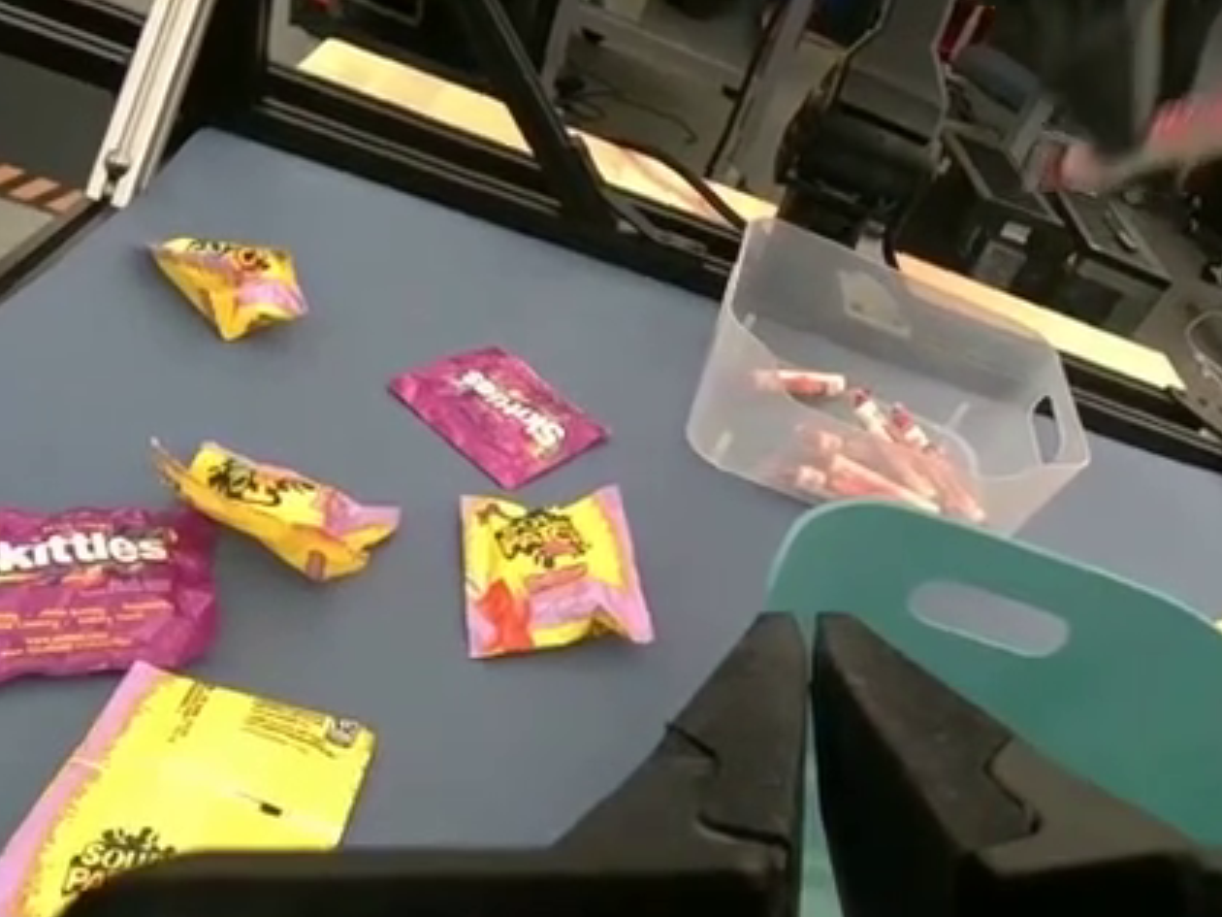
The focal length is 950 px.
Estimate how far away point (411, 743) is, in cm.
31.3
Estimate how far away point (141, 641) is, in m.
0.297
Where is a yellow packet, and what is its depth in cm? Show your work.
Position in the image: (312, 525)
Opposite edges: (256, 536), (281, 467)
Span in the image = √((281 - 256)² + (536 - 467)²) = 73 px
Real span ≈ 2.7 cm
Depth = focal length · real span / span in the image = 950 · 2.7 / 73 = 35.1 cm
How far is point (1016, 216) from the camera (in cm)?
211.9
